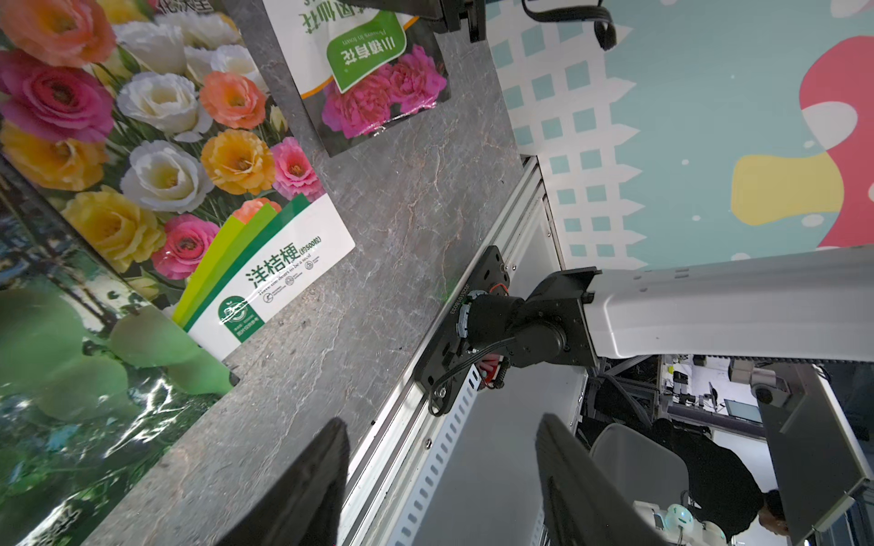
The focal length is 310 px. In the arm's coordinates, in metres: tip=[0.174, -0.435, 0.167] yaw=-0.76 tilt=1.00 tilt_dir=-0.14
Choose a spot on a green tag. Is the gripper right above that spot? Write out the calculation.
Green tag: at (371, 44)
Where the gripper would land: (248, 359)
Gap right in the picture ~ 0.067 m
Gap up in the picture ~ 0.213 m
Picture right, in the arm's axes = (cos(yaw), sin(yaw)) = (cos(-0.76), sin(-0.76)) = (0.725, -0.689)
Picture up, in the arm's axes = (-sin(yaw), cos(yaw)) = (0.689, 0.725)
Move = gap right * picture right + gap up * picture up = 0.067 * (0.725, -0.689) + 0.213 * (0.689, 0.725) = (0.195, 0.108) m
Goal = tip + move = (0.174, -0.435) + (0.195, 0.108) = (0.369, -0.327) m
Length of the move = sqrt(0.195**2 + 0.108**2) = 0.223 m
Lined up (within 0.02 m)? 0.223 >= 0.02, so no
